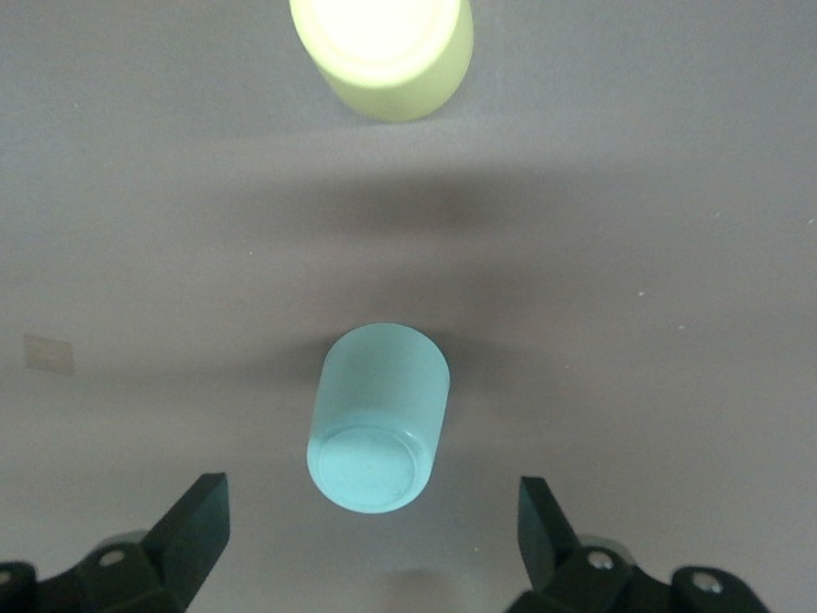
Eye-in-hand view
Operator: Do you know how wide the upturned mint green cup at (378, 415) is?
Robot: around 6.2 cm
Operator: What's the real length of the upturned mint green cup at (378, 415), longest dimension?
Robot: around 10.3 cm
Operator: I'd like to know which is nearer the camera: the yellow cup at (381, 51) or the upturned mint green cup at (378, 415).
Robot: the yellow cup
